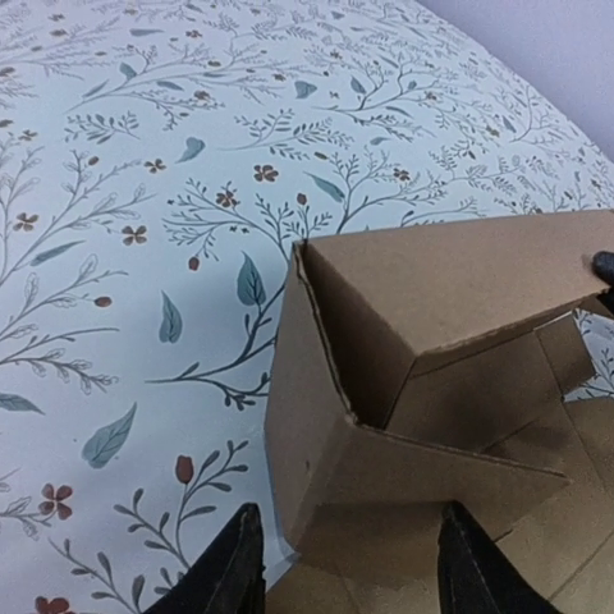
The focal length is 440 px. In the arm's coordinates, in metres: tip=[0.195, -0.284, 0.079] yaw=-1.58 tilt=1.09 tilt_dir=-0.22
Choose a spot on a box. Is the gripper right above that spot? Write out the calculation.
Box: pixel (430, 354)
Spot straight below the gripper: (312, 535)
Error right in the image ≈ 0.005 m
Error up in the image ≈ 0.031 m
Image right, in the arm's axes = (cos(yaw), sin(yaw)) = (cos(-1.58), sin(-1.58)) = (-0.009, -1.000)
Image up, in the arm's axes = (-sin(yaw), cos(yaw)) = (1.000, -0.009)
Move = error right * image right + error up * image up = 0.005 * (-0.009, -1.000) + 0.031 * (1.000, -0.009) = (0.031, -0.005) m
Target = tip + move = (0.195, -0.284) + (0.031, -0.005) = (0.226, -0.289) m
Length of the move = sqrt(0.031^2 + (-0.005)^2) = 0.031 m
Lined up (within 0.02 m)? 0.031 >= 0.02, so no
